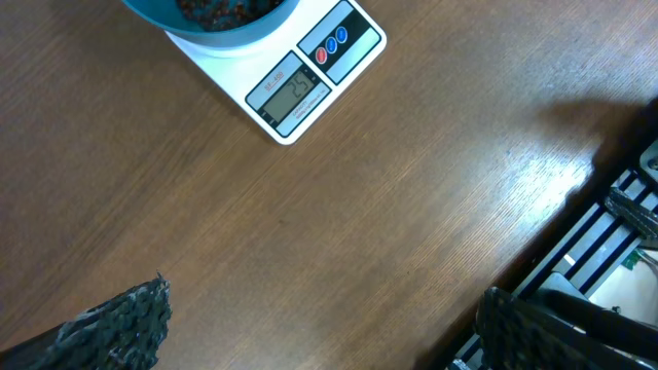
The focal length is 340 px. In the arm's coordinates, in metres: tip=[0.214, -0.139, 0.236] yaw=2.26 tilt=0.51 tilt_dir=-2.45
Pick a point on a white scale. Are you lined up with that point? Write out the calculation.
White scale: pixel (284, 82)
Where the gripper would land: (328, 231)
Offset right in the picture ≈ -0.044 m
Offset up in the picture ≈ 0.146 m
Picture right, in the arm's axes = (cos(yaw), sin(yaw)) = (cos(2.26), sin(2.26)) = (-0.636, 0.772)
Picture up, in the arm's axes = (-sin(yaw), cos(yaw)) = (-0.772, -0.636)
Move = offset right · picture right + offset up · picture up = -0.044 · (-0.636, 0.772) + 0.146 · (-0.772, -0.636) = (-0.085, -0.127) m
New position = tip + move = (0.214, -0.139) + (-0.085, -0.127) = (0.129, -0.266) m
Length of the move = √((-0.085)² + (-0.127)²) = 0.153 m
Lined up (within 0.02 m)? 0.153 ≥ 0.02, so no
